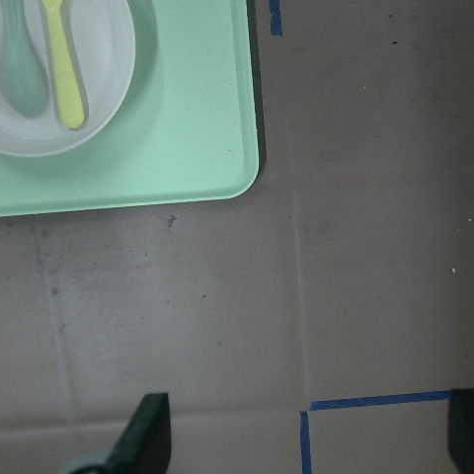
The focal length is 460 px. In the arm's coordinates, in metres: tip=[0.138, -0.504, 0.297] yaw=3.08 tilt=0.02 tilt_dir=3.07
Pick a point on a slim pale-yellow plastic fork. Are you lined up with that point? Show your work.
Slim pale-yellow plastic fork: at (69, 99)
Spot straight below the gripper: (281, 265)
Gap right in the picture ≈ -0.190 m
Gap up in the picture ≈ 0.162 m
Picture right, in the arm's axes = (cos(yaw), sin(yaw)) = (cos(3.08), sin(3.08)) = (-0.998, 0.062)
Picture up, in the arm's axes = (-sin(yaw), cos(yaw)) = (-0.062, -0.998)
Move = gap right * picture right + gap up * picture up = -0.190 * (-0.998, 0.062) + 0.162 * (-0.062, -0.998) = (0.180, -0.173) m
New position = tip + move = (0.138, -0.504) + (0.180, -0.173) = (0.318, -0.677) m
Length of the move = sqrt(0.180^2 + (-0.173)^2) = 0.250 m
Lined up (within 0.02 m)? 0.250 >= 0.02, so no
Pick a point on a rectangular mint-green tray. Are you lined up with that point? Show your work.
Rectangular mint-green tray: at (179, 143)
Spot straight below the gripper: (281, 265)
Gap right in the picture ≈ -0.095 m
Gap up in the picture ≈ 0.120 m
Picture right, in the arm's axes = (cos(yaw), sin(yaw)) = (cos(3.08), sin(3.08)) = (-0.998, 0.062)
Picture up, in the arm's axes = (-sin(yaw), cos(yaw)) = (-0.062, -0.998)
Move = gap right * picture right + gap up * picture up = -0.095 * (-0.998, 0.062) + 0.120 * (-0.062, -0.998) = (0.087, -0.126) m
New position = tip + move = (0.138, -0.504) + (0.087, -0.126) = (0.225, -0.630) m
Length of the move = sqrt(0.087^2 + (-0.126)^2) = 0.153 m
Lined up (within 0.02 m)? 0.153 >= 0.02, so no
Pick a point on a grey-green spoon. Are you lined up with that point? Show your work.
Grey-green spoon: at (24, 86)
Spot straight below the gripper: (281, 265)
Gap right in the picture ≈ -0.233 m
Gap up in the picture ≈ 0.175 m
Picture right, in the arm's axes = (cos(yaw), sin(yaw)) = (cos(3.08), sin(3.08)) = (-0.998, 0.062)
Picture up, in the arm's axes = (-sin(yaw), cos(yaw)) = (-0.062, -0.998)
Move = gap right * picture right + gap up * picture up = -0.233 * (-0.998, 0.062) + 0.175 * (-0.062, -0.998) = (0.222, -0.189) m
New position = tip + move = (0.138, -0.504) + (0.222, -0.189) = (0.360, -0.693) m
Length of the move = sqrt(0.222^2 + (-0.189)^2) = 0.292 m
Lined up (within 0.02 m)? 0.292 >= 0.02, so no
